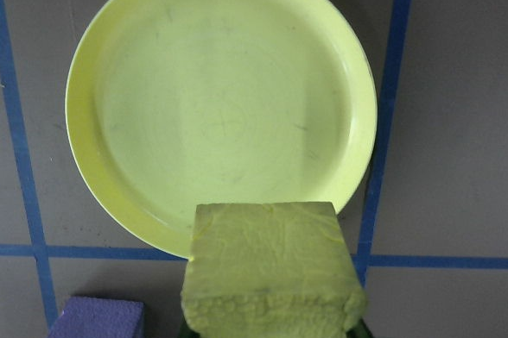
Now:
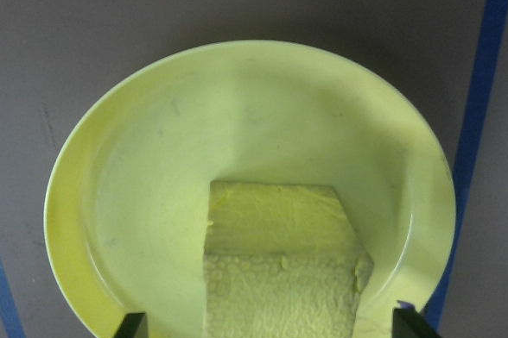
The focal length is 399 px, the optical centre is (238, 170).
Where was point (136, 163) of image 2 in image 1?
[137, 59]
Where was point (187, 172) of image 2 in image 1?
[176, 70]
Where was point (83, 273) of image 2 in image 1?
[91, 149]
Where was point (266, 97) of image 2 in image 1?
[238, 11]
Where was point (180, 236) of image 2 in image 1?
[169, 125]
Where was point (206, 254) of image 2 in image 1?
moved
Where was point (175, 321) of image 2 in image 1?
[161, 202]
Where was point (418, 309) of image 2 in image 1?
[353, 194]
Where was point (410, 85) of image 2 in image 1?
[350, 8]
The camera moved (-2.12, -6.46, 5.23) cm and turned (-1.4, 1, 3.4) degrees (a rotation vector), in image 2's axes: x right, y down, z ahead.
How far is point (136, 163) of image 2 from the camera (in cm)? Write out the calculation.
In image 1: (137, 59)
Lens distortion: small
Without the rotation = (137, 59) rotated by (1.4, -1, -3.4) degrees = (122, 54)
Parallax in y = 54 − 163 = -109 px
Pixels from centre = 54 − 170 = -116 px
Depth = (focal length × move down − pixels from centre × move ahead) ÷ parallax = (399 × (-6.46) − (-116) × 5.23) ÷ (-109) = (-2577.54 − (-606.68)) ÷ (-109) = -1970.86 ÷ (-109) = 18.1 cm
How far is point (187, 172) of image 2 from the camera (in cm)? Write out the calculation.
In image 1: (176, 70)
Lens distortion: small
Without the rotation = (176, 70) rotated by (1.4, -1, -3.4) degrees = (162, 63)
Parallax in y = 63 − 172 = -109 px
Pixels from centre = 63 − 170 = -107 px
Depth = (focal length × move down − pixels from centre × move ahead) ÷ parallax = (399 × (-6.46) − (-107) × 5.23) ÷ (-109) = (-2577.54 − (-559.61)) ÷ (-109) = -2017.93 ÷ (-109) = 18.5 cm
